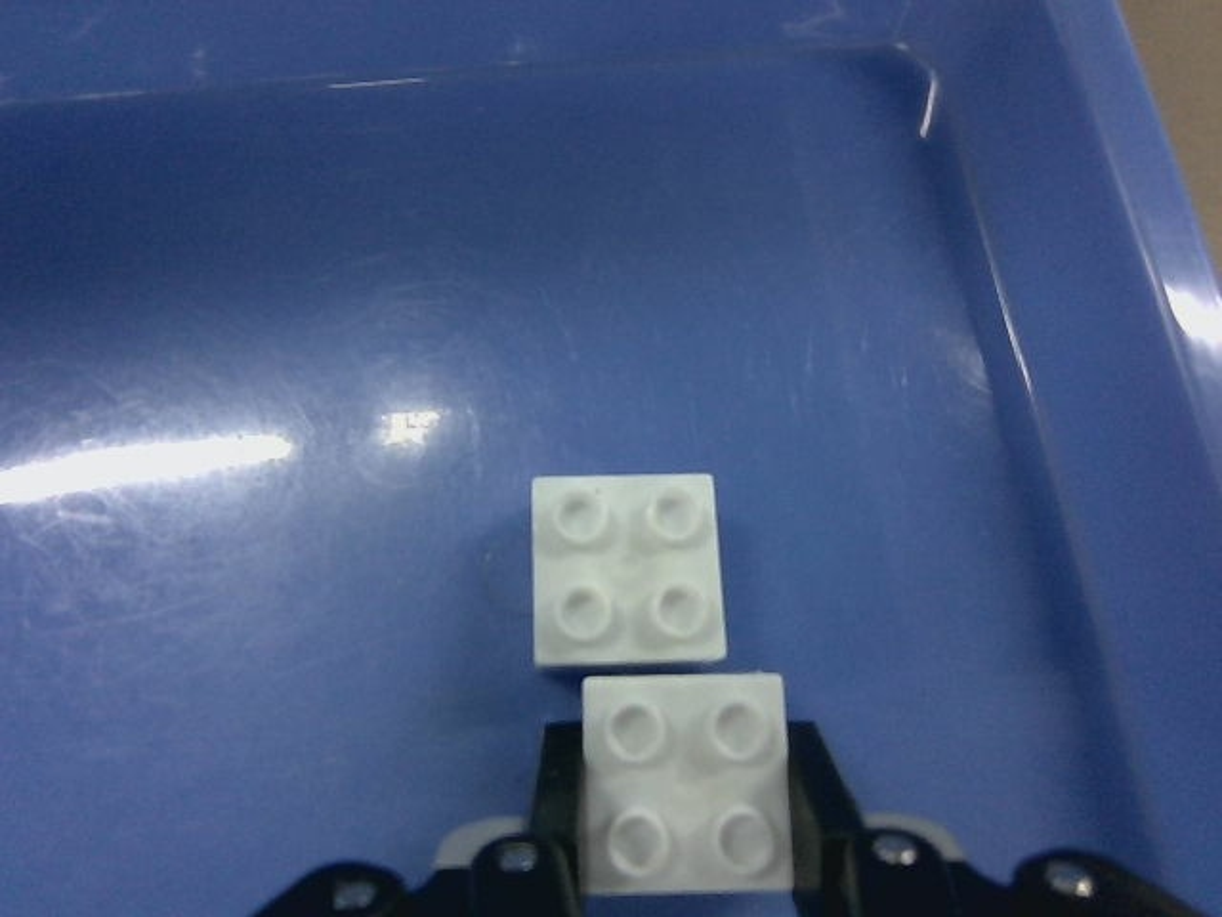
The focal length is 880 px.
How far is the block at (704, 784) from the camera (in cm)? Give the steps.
Actual size ≈ 3.0 cm
Edges: (585, 784), (787, 784)
Apparent size = 787 − 585 = 202 px
Distance from the camera = focal length × actual size ÷ apparent size = 880 × 3.0 ÷ 202 = 13.1 cm
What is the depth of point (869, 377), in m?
0.185
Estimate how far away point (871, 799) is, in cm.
16.1
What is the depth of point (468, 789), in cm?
15.7
